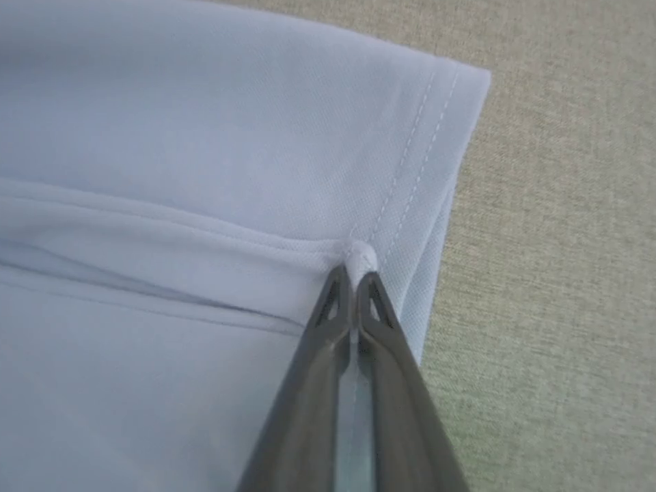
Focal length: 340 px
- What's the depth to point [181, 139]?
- Its depth is about 11 cm.
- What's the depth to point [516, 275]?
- Its depth is about 11 cm.
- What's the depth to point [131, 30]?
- Its depth is about 11 cm.
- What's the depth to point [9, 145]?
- Its depth is about 11 cm.
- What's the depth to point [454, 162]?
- Its depth is about 11 cm.
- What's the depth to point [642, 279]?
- Its depth is about 11 cm.
